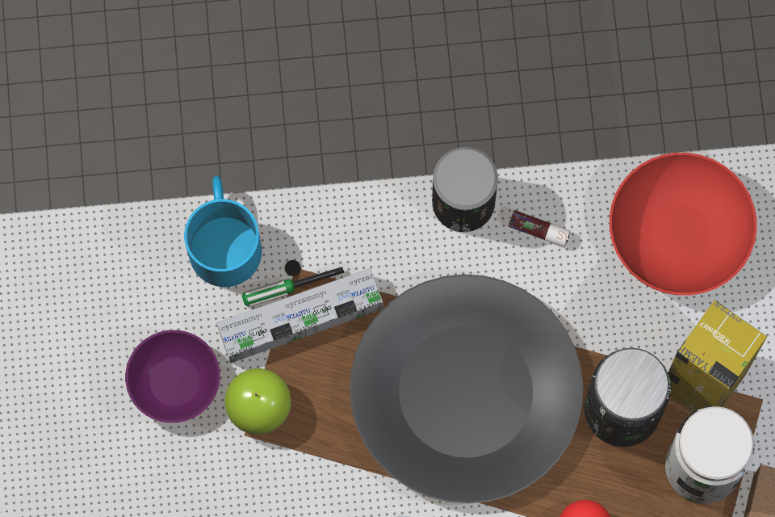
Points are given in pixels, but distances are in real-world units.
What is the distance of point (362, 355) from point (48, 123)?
3.626 feet

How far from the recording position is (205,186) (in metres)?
4.285

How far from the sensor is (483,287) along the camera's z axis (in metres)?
3.379

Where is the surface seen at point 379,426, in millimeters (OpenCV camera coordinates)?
(-10, 192, 3345)

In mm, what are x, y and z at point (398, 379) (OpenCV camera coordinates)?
(13, 139, 3369)

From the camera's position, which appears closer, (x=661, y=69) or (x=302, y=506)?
(x=302, y=506)

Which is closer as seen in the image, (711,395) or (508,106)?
(711,395)

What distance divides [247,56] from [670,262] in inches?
43.98

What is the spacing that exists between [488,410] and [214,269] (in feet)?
1.166

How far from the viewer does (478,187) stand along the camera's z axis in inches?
130.57

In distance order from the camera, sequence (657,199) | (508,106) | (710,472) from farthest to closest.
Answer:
(508,106)
(657,199)
(710,472)

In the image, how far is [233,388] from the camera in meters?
3.312

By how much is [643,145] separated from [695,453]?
1.163 metres

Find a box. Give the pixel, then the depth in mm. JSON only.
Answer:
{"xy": [714, 359], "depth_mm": 3169}

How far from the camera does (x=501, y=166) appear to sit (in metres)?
4.291

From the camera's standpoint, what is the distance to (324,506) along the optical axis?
333.9 centimetres

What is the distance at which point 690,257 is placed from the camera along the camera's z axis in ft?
11.170

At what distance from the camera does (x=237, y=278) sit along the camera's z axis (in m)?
3.374
